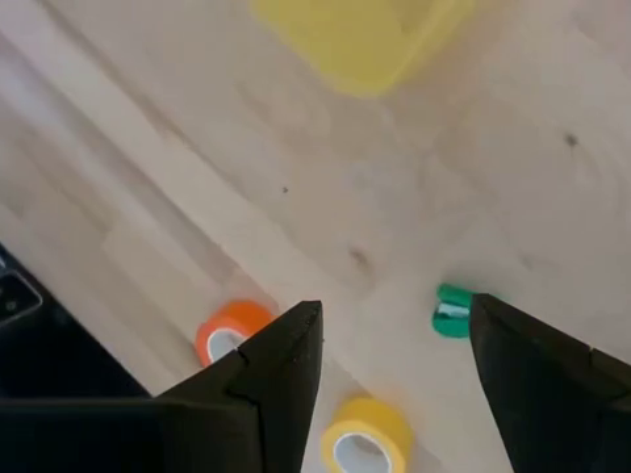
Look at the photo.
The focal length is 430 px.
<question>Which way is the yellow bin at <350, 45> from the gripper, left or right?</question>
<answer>Left</answer>
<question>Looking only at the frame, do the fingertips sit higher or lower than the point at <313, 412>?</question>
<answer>Higher</answer>
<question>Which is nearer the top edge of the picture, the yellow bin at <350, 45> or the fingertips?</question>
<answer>The yellow bin at <350, 45></answer>
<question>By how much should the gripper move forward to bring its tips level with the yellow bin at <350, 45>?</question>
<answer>0.097 m</answer>
